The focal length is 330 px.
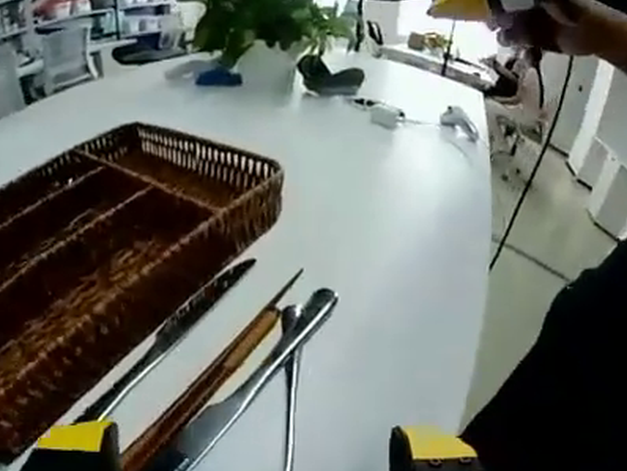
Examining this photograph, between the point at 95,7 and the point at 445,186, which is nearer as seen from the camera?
the point at 445,186

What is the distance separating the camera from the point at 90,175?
0.279 metres

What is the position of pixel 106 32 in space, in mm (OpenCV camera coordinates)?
(-2380, -2630, 2948)

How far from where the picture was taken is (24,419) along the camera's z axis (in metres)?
0.111

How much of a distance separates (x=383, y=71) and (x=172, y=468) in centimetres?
144.4

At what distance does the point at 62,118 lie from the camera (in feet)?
1.812

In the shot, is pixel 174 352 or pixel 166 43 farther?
pixel 166 43

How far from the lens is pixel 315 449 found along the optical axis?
162 millimetres

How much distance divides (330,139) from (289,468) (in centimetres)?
46.9

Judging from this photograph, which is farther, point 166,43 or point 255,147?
point 166,43

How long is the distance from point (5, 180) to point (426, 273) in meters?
0.586

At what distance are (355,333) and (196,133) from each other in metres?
0.410

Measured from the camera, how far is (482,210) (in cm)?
42.4

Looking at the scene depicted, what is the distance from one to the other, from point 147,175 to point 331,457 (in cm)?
35.4

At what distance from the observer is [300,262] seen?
0.286 m

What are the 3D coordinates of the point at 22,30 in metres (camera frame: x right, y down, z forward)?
(-3.880, -3.169, 2.662)

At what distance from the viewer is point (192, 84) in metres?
0.760

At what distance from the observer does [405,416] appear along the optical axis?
7.35 inches

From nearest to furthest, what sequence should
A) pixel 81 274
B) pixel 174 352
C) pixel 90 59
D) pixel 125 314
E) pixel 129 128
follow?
pixel 125 314 < pixel 174 352 < pixel 81 274 < pixel 129 128 < pixel 90 59

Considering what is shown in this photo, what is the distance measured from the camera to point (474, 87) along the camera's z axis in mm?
2509

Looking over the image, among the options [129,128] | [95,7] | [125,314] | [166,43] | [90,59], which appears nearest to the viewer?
[125,314]

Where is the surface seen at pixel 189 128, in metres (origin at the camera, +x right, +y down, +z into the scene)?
(-0.198, -0.182, 0.505)

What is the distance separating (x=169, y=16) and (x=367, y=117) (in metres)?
5.524
